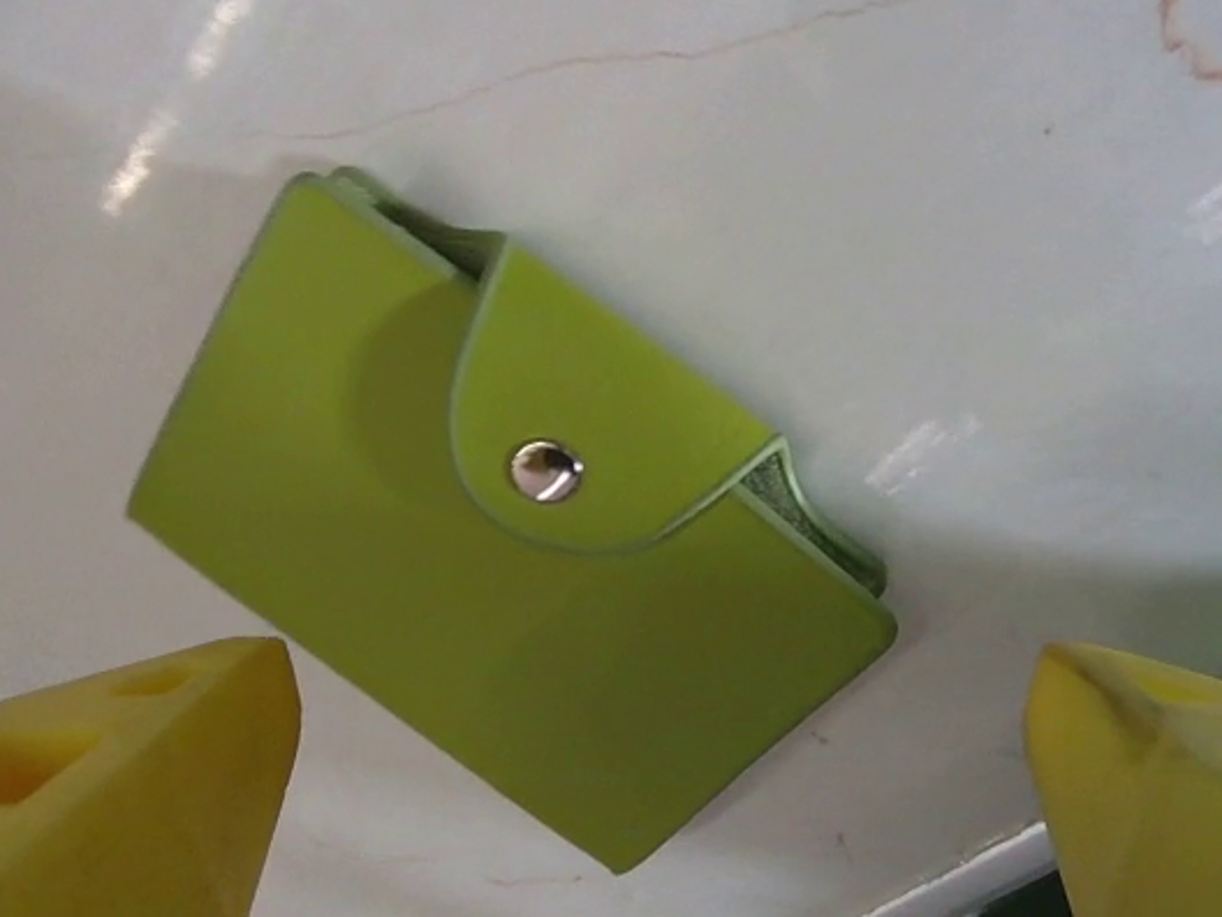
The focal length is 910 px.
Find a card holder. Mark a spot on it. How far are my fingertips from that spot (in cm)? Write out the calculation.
Where the fingertips would meet: at (666, 686), depth ≈ 9.4 cm
Card holder: at (508, 547), depth ≈ 13.5 cm
Ahead = object depth - fingertip depth = 13.5 - 9.4 = 4.1 cm
Right of the fingertips ≈ -2.3 cm
Down from the fingertips ≈ -0.6 cm
Distance = √(ahead² + right² + down²) = √(4.1² + (-2.3)² + (-0.6)²) = 4.7 cm
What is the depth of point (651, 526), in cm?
12.6
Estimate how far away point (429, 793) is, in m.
0.182
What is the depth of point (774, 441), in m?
0.125
